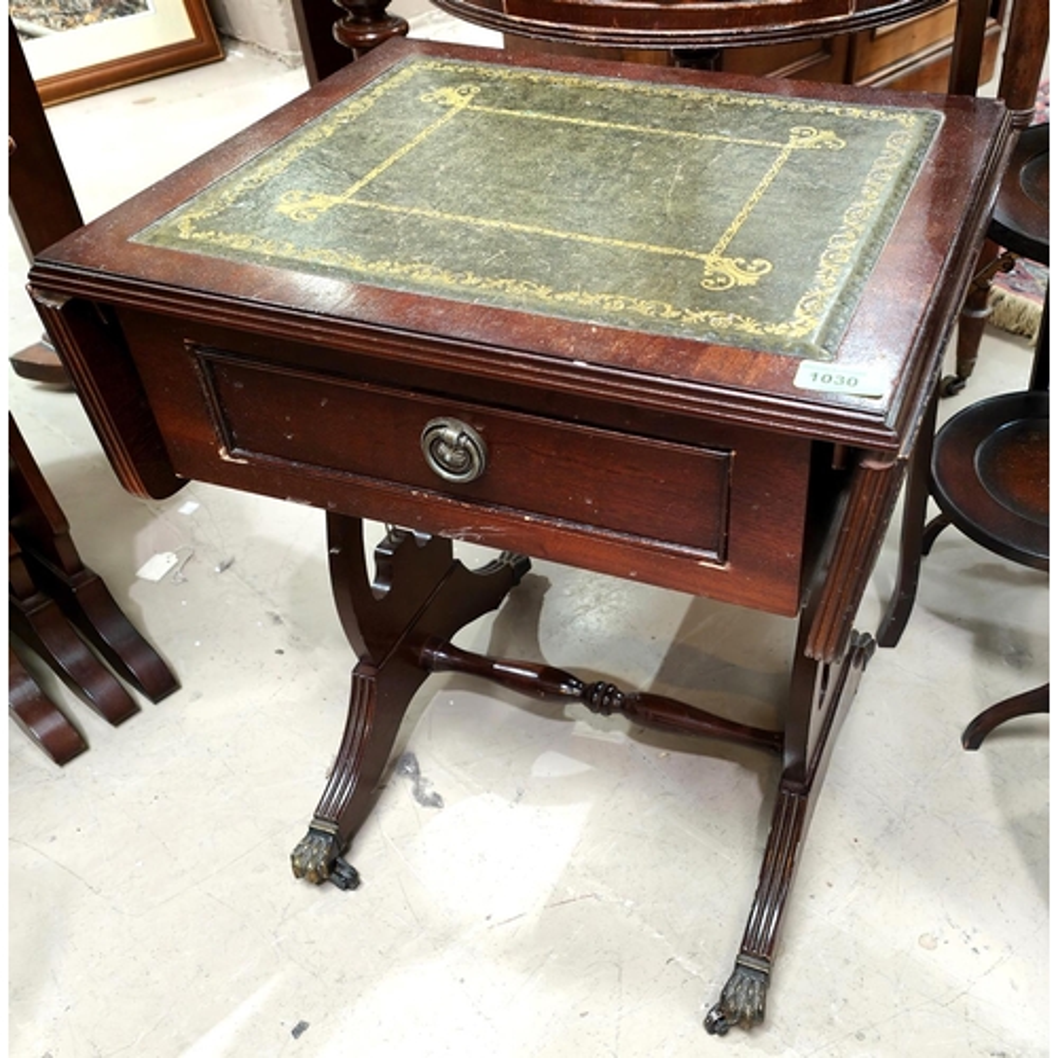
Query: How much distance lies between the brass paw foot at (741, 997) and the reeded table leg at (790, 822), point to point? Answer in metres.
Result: 0.131 metres.
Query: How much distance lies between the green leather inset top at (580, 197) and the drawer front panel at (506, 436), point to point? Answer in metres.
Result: 0.158 metres.
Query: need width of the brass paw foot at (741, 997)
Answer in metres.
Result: 0.030 metres.
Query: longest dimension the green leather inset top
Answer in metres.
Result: 0.450 metres.
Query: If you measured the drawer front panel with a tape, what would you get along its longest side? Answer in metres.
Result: 0.304 metres.
